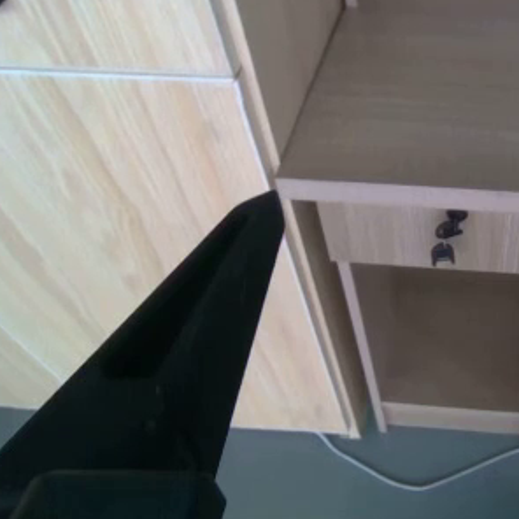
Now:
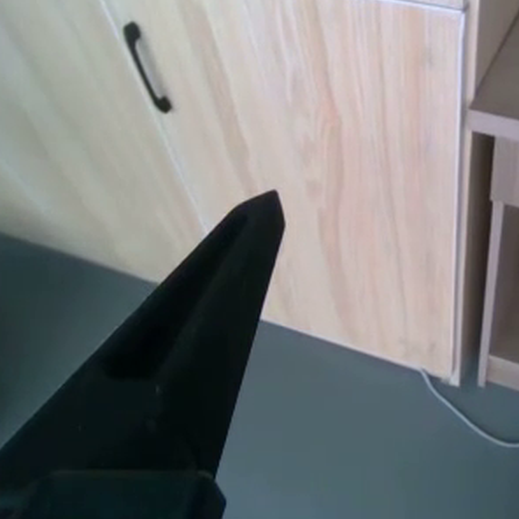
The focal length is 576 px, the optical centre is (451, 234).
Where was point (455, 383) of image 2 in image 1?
[355, 436]
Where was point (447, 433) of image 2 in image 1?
[356, 493]
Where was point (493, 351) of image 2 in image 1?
[386, 398]
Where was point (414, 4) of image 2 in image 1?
[176, 78]
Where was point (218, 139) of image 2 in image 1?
[0, 250]
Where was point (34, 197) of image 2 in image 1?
out of view
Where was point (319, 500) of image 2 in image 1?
out of view
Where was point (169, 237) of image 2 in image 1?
out of view
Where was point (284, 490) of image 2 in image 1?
out of view
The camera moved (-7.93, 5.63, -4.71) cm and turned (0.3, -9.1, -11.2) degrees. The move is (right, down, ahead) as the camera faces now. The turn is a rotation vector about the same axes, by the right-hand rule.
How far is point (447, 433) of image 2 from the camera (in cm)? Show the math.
Same point in image 1: (356, 493)
Lens distortion: small
Without the rotation = (356, 493) rotated by (-0.3, 9.1, 11.2) degrees = (400, 477)
Shift in x = 400 - 447 = -47 px
Pixels from centre = 400 - 451 = -51 px
Depth = (focal length * move right - pixels from centre * move ahead) / shift = (576 * (-7.93) - (-51) * (-4.71)) / (-47) = (-4567.68 - 240.21) / (-47) = -4807.89 / (-47) = 102.3 cm
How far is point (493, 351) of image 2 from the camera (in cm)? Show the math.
Same point in image 1: (386, 398)
Lens distortion: small
Without the rotation = (386, 398) rotated by (-0.3, 9.1, 11.2) degrees = (447, 393)
Shift in x = 447 - 493 = -46 px
Pixels from centre = 447 - 451 = -4 px
Depth = (focal length * move right - pixels from centre * move ahead) / shift = (576 * (-7.93) - (-4) * (-4.71)) / (-46) = (-4567.68 - 18.84) / (-46) = -4586.52 / (-46) = 99.7 cm
